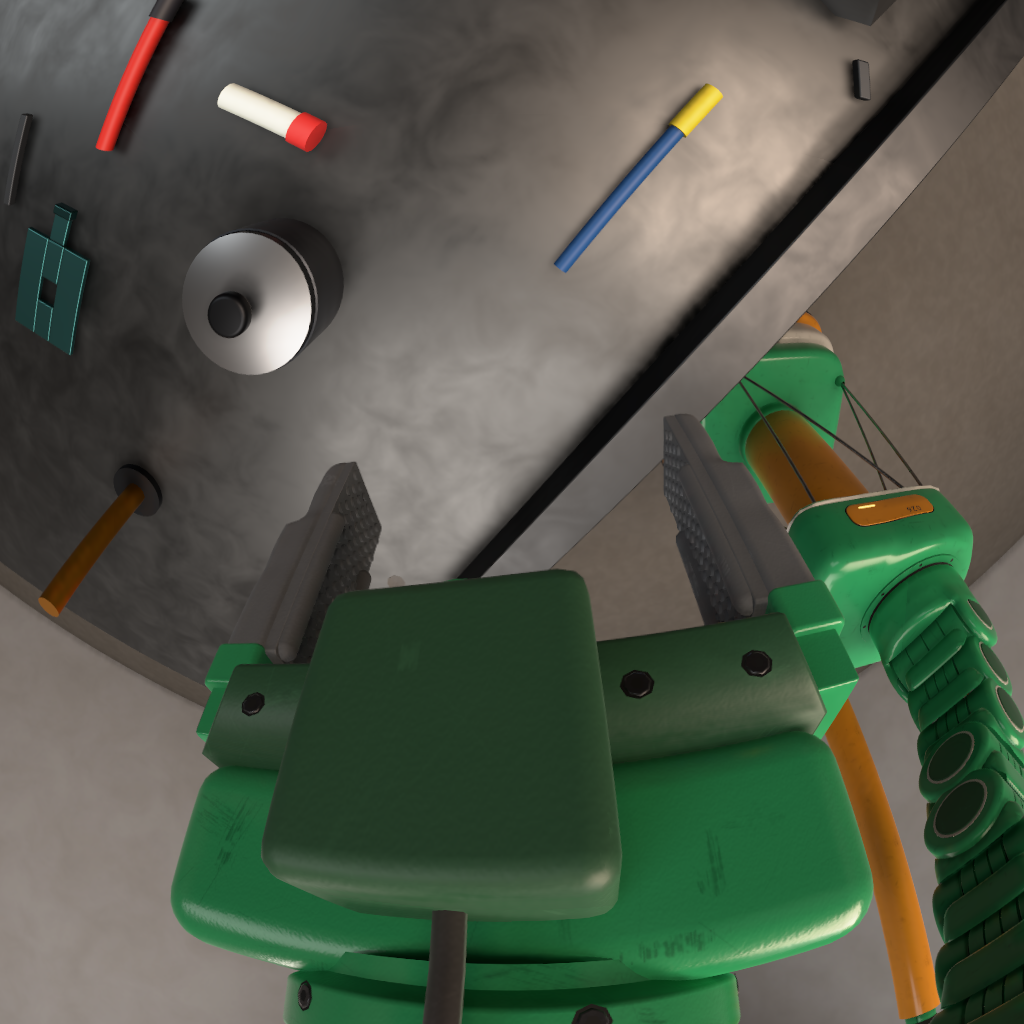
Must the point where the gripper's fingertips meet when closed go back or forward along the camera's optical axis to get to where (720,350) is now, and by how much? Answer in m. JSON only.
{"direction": "forward", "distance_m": 0.190}

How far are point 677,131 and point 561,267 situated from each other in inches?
5.36

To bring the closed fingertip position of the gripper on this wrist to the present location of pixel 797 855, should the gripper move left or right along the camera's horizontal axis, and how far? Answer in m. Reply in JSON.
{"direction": "right", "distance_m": 0.032}

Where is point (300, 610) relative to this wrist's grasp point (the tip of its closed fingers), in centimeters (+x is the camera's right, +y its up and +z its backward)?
(-4.7, -3.4, 5.3)

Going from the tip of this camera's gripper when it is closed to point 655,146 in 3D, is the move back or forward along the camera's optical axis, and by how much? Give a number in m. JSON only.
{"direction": "forward", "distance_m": 0.123}

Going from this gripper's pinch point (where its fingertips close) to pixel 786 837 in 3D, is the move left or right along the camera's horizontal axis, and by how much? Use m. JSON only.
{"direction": "right", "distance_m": 0.031}

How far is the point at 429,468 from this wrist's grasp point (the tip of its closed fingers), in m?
0.315

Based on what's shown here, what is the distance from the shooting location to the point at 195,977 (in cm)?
137.6

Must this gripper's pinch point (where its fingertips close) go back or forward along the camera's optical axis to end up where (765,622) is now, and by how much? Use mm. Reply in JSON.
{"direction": "back", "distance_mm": 88}

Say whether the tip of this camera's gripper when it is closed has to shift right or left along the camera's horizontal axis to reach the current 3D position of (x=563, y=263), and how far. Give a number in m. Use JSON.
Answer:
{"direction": "right", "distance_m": 0.037}

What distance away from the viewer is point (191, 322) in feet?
0.984

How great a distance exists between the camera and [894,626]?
1.752ft

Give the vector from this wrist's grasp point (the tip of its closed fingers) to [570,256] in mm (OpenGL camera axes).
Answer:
(42, 174, -176)

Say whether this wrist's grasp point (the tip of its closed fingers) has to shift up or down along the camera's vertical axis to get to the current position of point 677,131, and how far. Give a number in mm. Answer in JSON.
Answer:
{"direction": "up", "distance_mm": 253}

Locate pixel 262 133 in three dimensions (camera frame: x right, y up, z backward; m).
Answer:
(-0.188, 0.285, -0.274)

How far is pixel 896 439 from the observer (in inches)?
54.37

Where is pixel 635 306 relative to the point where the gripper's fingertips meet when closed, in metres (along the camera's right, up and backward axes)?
(0.097, 0.150, -0.210)

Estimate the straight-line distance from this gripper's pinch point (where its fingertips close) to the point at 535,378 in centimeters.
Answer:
26.9
